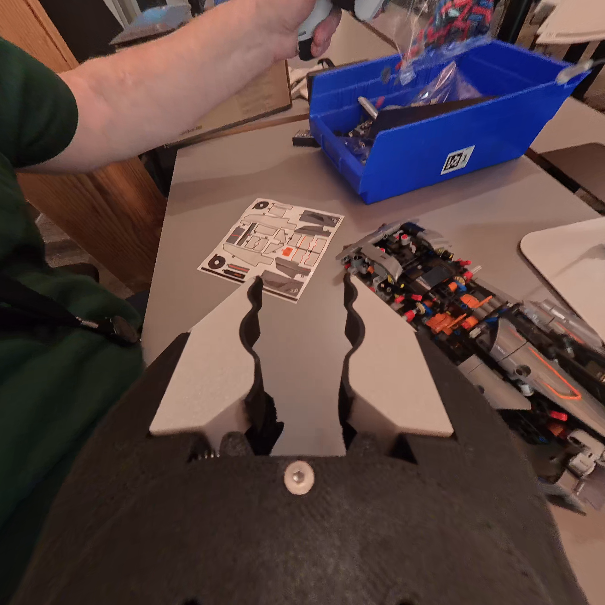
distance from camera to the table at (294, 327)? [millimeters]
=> 282mm
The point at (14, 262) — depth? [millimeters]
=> 217mm
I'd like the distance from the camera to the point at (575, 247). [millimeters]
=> 292mm
